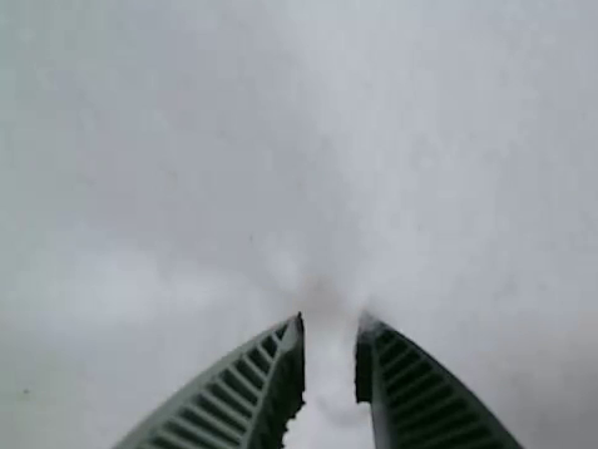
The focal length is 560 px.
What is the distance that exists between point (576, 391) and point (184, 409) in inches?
3.91

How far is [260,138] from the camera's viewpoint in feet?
0.43

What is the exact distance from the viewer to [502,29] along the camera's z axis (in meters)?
0.13

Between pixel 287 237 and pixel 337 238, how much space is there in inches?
0.47

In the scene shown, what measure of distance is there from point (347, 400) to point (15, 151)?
0.323 feet

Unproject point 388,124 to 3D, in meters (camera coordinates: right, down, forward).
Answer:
(0.021, -0.023, 0.130)

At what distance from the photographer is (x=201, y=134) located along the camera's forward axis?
0.13 metres

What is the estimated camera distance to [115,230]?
0.449ft

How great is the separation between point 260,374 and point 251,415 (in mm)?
11

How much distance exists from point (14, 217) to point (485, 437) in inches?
4.47

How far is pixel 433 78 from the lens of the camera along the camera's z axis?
0.420 feet

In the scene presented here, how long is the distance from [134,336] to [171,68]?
6.4 centimetres

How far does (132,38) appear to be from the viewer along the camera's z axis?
130mm

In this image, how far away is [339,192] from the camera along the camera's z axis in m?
0.13

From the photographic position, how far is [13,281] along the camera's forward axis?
14.0cm

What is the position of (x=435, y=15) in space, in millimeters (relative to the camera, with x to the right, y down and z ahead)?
(31, -47, 126)

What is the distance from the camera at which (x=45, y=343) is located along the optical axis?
142 millimetres

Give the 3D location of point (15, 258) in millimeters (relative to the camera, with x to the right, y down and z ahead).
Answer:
(-67, 8, 139)
